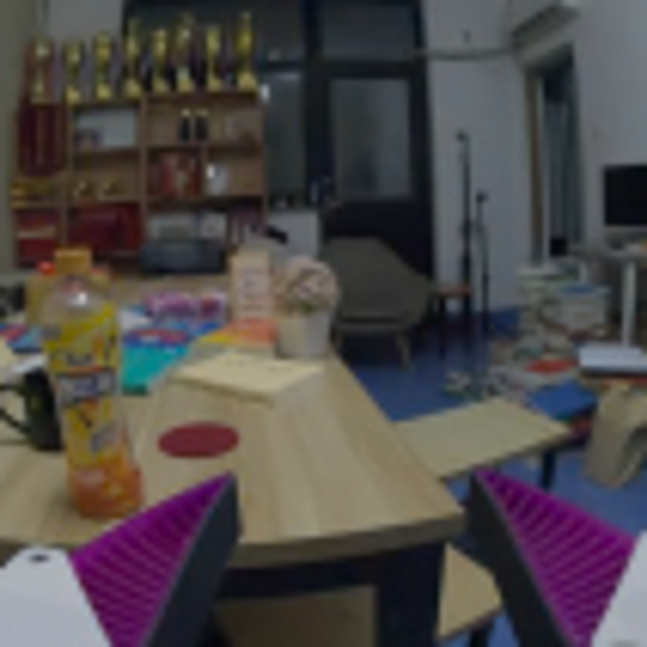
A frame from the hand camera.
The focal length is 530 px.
Depth to the wooden table at <277, 479>, please. Give it in m. Roughly is fine. Answer in JSON.
Answer:
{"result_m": 0.5}
For this image, determine the depth of the bottle at <100, 405>. Give it in m. Roughly is fine. Answer in JSON.
Answer:
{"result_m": 0.4}
From where this photo was taken, how far away is point <643, 15>? Give it in m. Roughly is fine. Answer in JSON.
Answer:
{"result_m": 2.1}
depth from camera for point <277, 521>
Give it in m. Roughly is fine. Answer in JSON.
Answer:
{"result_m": 0.4}
Give me the direct distance from the wooden table at <277, 479> to the bottle at <100, 405>. Give it in m. Roughly is fine. Answer in JSON.
Answer:
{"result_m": 0.2}
As seen in the photo, which lies farther from the camera: point <589, 454> or point <15, 491>? Answer in JSON.
Answer:
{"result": "point <589, 454>"}
